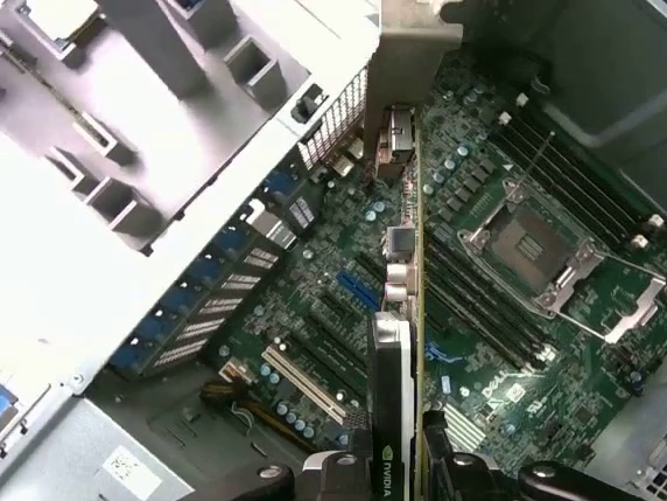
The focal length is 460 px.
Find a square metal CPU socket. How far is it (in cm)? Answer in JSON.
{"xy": [527, 244], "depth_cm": 36.9}
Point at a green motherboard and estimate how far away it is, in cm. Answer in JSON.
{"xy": [527, 385], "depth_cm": 36.8}
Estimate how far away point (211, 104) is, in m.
0.38
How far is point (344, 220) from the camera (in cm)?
36.6
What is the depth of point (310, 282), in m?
0.36
